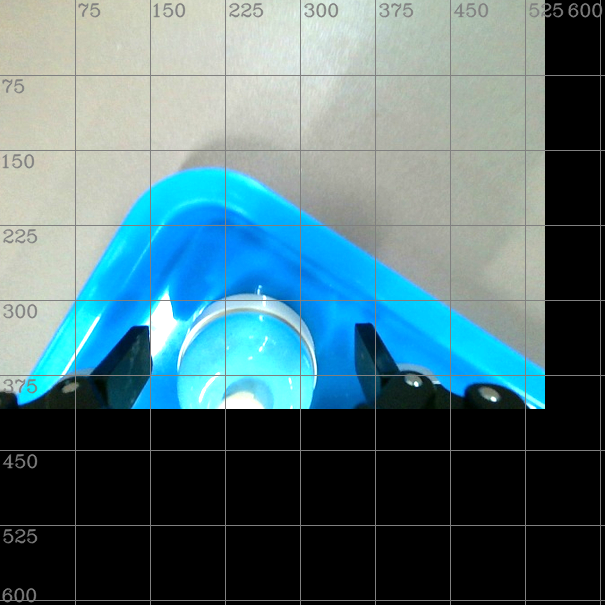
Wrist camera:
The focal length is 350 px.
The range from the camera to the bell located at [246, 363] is 136 mm.
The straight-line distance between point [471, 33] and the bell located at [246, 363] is 170 mm.
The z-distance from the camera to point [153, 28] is 152 mm.
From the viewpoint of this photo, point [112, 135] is 158 mm away.
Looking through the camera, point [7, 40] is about 154 mm away.
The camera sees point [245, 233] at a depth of 161 mm.
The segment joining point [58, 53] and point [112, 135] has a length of 43 mm.
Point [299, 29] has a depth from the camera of 152 mm.
